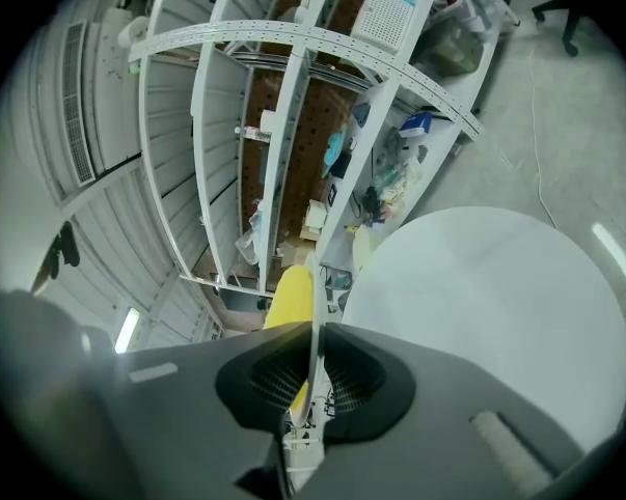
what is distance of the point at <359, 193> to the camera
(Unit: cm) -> Somewhere near 135.2 cm.
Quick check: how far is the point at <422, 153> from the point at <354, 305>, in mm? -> About 1004 mm apart.
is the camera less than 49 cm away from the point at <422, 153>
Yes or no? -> no
